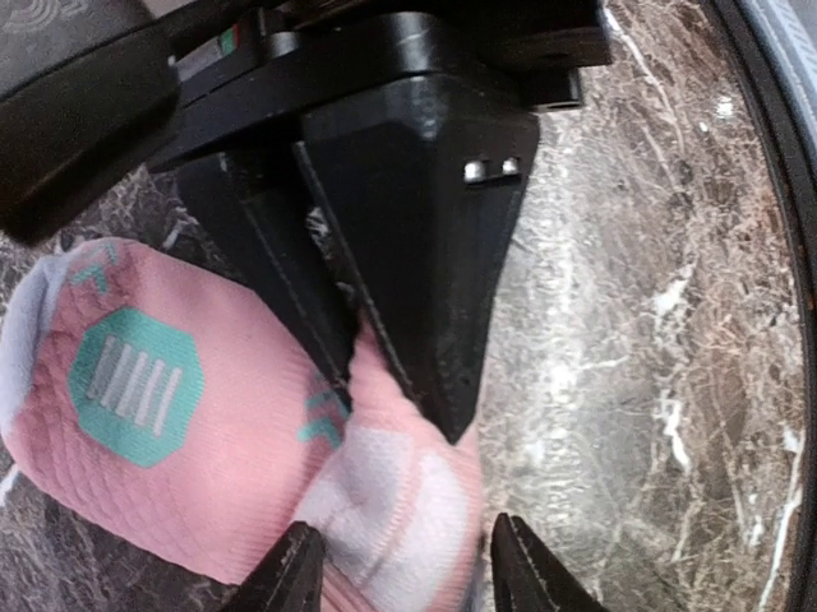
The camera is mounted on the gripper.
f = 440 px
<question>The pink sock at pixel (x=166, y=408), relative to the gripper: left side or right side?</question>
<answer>left</answer>
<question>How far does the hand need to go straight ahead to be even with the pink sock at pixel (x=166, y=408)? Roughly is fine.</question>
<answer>3 cm</answer>
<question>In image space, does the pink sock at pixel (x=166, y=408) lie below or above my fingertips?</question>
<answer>above</answer>
